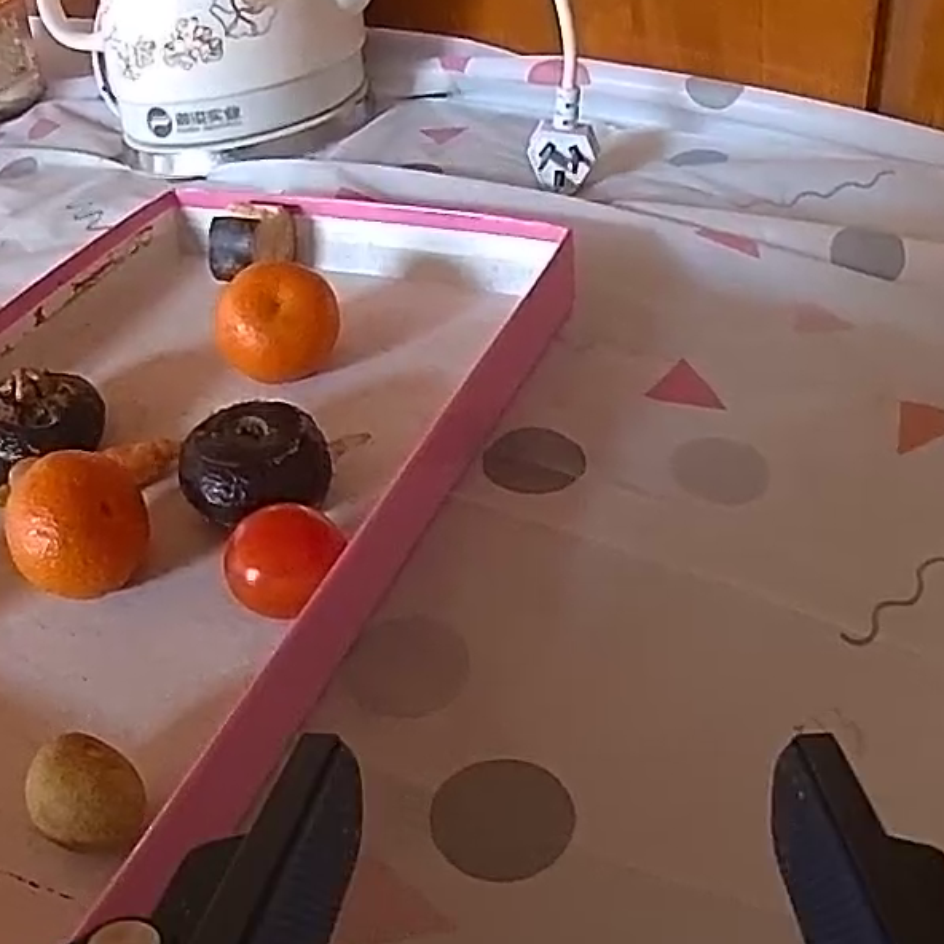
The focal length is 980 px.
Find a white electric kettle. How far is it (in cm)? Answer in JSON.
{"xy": [227, 39], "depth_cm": 43.7}
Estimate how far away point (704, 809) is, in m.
0.204
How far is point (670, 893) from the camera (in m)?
0.188
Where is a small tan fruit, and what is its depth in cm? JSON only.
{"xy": [85, 793], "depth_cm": 17.3}
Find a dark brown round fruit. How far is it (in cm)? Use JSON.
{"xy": [252, 455], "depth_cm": 25.4}
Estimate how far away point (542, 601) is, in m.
0.249
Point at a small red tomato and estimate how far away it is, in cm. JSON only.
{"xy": [279, 549], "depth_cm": 22.6}
